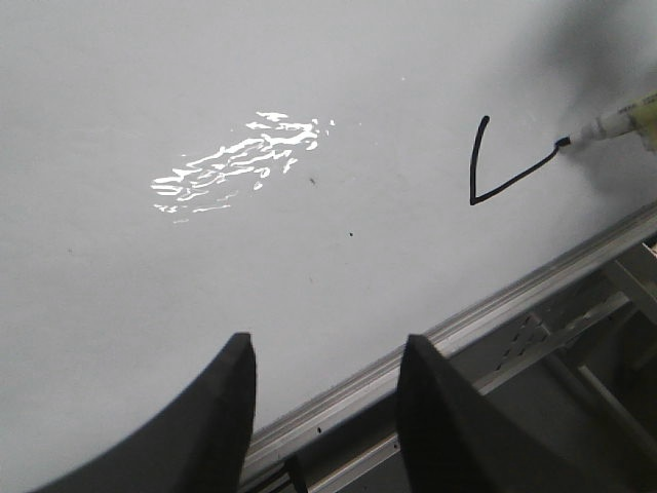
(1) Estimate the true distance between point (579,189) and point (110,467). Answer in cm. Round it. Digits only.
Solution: 30
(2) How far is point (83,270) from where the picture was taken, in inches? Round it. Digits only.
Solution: 8
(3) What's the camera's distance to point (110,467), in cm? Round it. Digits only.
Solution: 6
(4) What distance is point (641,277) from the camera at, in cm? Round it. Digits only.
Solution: 50
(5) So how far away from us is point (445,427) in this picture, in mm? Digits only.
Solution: 81
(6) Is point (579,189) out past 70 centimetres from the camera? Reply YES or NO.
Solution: NO
